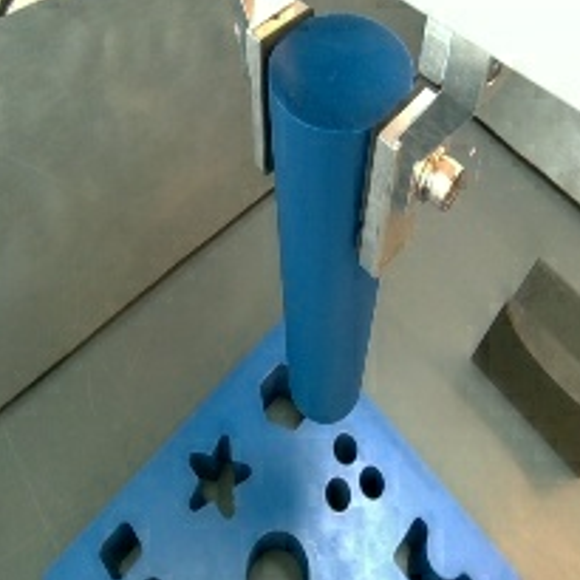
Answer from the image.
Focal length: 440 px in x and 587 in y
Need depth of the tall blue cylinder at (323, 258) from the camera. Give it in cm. approximately 14.7 cm
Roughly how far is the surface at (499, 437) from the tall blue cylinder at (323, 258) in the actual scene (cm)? approximately 32.7 cm
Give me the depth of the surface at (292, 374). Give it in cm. approximately 21.9 cm
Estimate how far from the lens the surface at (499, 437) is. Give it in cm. approximately 39.8 cm
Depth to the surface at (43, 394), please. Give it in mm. approximately 395 mm
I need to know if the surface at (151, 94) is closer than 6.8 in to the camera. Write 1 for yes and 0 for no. 0
